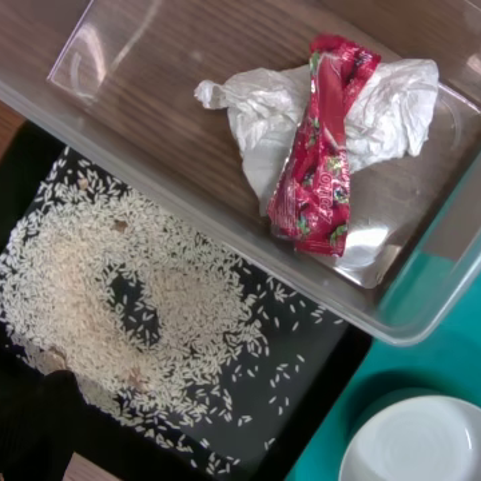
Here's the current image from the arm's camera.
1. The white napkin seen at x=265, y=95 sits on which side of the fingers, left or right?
With respect to the fingers, the white napkin is located on the left.
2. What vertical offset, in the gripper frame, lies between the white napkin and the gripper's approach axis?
The up/down move of the end effector in its own frame that lines it up with the white napkin is 3.6 cm up.
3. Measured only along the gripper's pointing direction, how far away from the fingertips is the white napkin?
Looking down the gripper's axis, the fingertips are behind the white napkin by 20.2 cm.
